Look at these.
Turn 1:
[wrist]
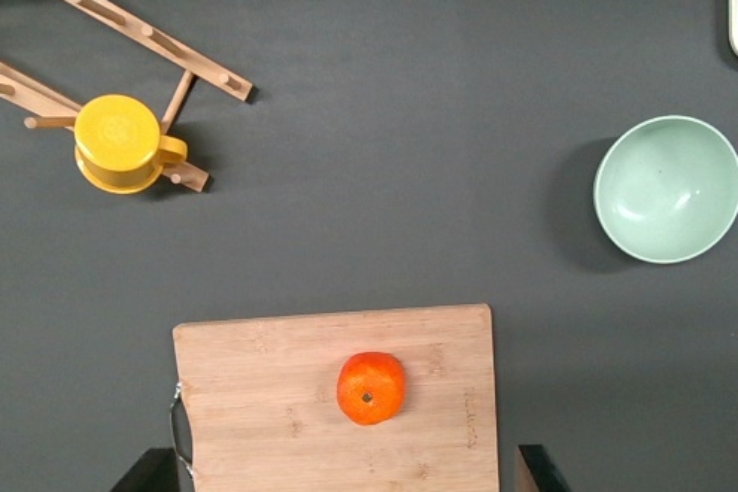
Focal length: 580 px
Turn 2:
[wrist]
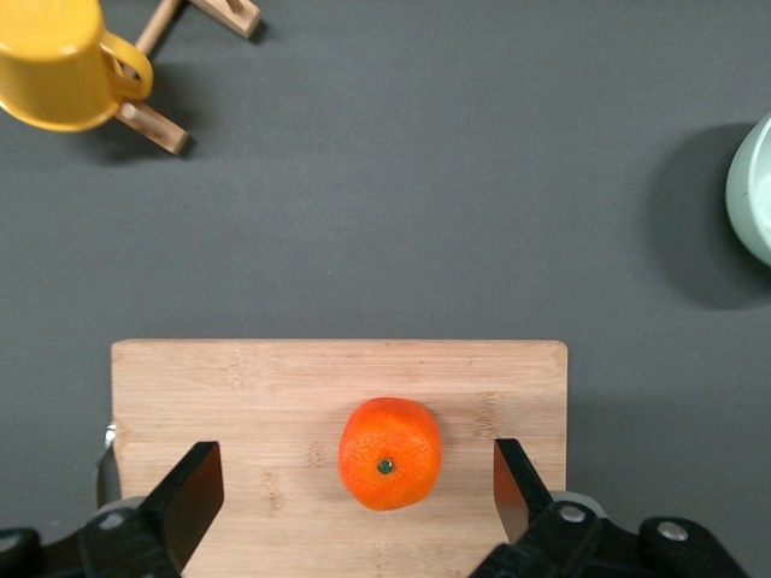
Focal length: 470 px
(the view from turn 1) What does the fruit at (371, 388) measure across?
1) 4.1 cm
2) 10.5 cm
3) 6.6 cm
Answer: 3
